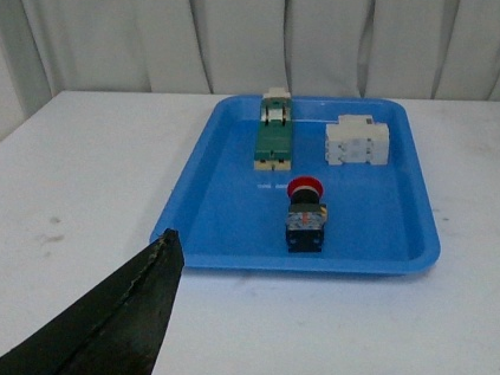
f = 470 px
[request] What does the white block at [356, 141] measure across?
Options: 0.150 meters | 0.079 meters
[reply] 0.079 meters
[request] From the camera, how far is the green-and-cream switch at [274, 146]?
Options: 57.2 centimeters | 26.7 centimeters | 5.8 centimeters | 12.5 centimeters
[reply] 57.2 centimeters
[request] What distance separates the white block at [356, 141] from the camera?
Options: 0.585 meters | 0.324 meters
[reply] 0.585 meters
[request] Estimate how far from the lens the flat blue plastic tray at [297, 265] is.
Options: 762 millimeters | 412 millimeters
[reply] 412 millimeters
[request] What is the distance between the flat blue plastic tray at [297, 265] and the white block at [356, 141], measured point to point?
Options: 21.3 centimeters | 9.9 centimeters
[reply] 21.3 centimeters
